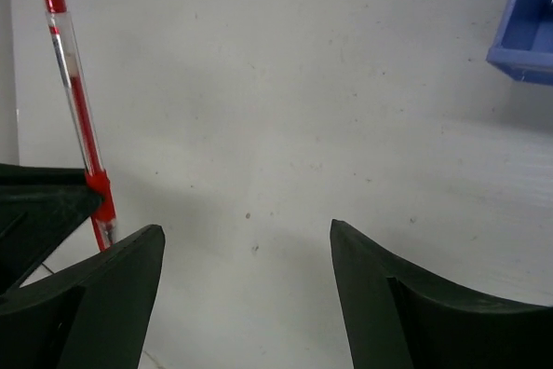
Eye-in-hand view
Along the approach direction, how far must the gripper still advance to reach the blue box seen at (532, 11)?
The blue box seen at (532, 11): 5.5 centimetres.
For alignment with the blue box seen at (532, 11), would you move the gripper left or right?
Pretty sure it's right.
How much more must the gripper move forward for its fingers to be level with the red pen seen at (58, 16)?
The red pen seen at (58, 16): 6.1 centimetres.
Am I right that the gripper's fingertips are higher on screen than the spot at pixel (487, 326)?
Yes.
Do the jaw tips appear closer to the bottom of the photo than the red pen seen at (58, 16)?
Yes.
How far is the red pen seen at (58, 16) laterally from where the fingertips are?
For the red pen seen at (58, 16): 7.4 centimetres to the left.
